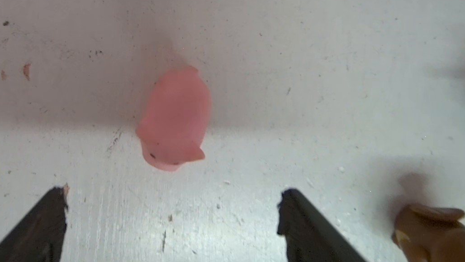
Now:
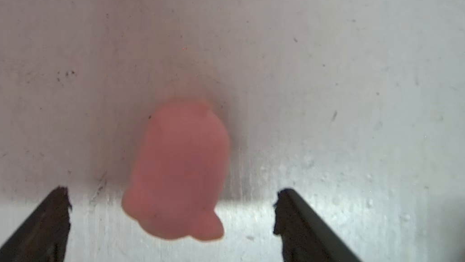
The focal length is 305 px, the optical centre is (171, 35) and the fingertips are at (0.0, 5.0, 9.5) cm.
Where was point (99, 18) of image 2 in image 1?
[122, 13]
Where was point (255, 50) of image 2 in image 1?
[232, 41]
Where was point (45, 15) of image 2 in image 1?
[83, 10]
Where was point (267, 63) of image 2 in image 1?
[240, 50]
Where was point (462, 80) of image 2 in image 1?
[380, 68]
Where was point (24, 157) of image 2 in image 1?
[60, 113]
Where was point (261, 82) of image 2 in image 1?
[235, 64]
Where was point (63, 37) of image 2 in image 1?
[95, 26]
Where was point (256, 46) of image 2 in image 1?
[232, 38]
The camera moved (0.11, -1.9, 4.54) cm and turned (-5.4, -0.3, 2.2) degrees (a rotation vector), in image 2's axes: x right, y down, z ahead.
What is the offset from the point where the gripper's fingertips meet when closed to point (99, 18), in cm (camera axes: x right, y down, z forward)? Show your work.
Same point in image 1: (122, 13)
Lens distortion: small
Without the rotation = (122, 13) rotated by (5.4, 0.3, -2.2) degrees = (122, -14)
Shift in y = -14 - 18 = -32 px
Pixels from centre = -14 - 35 = -49 px
Depth = (focal length · move down - pixels from centre · move ahead) / shift = (305 · (-1.9) - (-49) · 4.54) / (-32) = (-579.5 - (-222.46)) / (-32) = -357.04 / (-32) = 11.2 cm
Right of the camera = (x - centre x) · depth / focal length = (99 - 171) · 11.2 / 305 = -2.6 cm
Down from the camera = (y - centre y) · depth / focal length = (18 - 35) · 11.2 / 305 = -0.6 cm
From the fingertips = (right, down, depth) - fingertips = (-2.6, -0.6, 11.2) - (0.0, 5.0, 9.5) = (-2.6, -5.6, 1.7) cm
Between the fingers? no
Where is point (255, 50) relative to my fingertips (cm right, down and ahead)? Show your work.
Same point in image 1: (232, 41)
Lens distortion: small
Without the rotation = (232, 41) rotated by (5.4, 0.3, -2.2) degrees = (233, 10)
Shift in y = 10 - 50 = -40 px
Pixels from centre = 10 - 35 = -25 px
Depth = (focal length · move down - pixels from centre · move ahead) / shift = (305 · (-1.9) - (-25) · 4.54) / (-40) = (-579.5 - (-113.5)) / (-40) = -466 / (-40) = 11.7 cm
Right of the camera = (x - centre x) · depth / focal length = (255 - 171) · 11.7 / 305 = 3.2 cm
Down from the camera = (y - centre y) · depth / focal length = (50 - 35) · 11.7 / 305 = 0.6 cm
From the fingertips = (right, down, depth) - fingertips = (3.2, 0.6, 11.7) - (0.0, 5.0, 9.5) = (3.2, -4.4, 2.2) cm
Between the fingers? no
